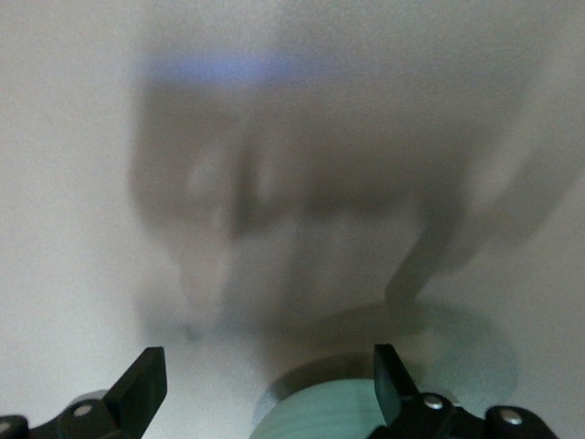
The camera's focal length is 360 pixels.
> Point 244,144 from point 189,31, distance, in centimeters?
3.9cm
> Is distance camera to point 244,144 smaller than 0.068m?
nope
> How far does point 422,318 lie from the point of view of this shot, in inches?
6.6in
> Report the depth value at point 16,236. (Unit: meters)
0.154m
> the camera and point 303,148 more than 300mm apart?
nope
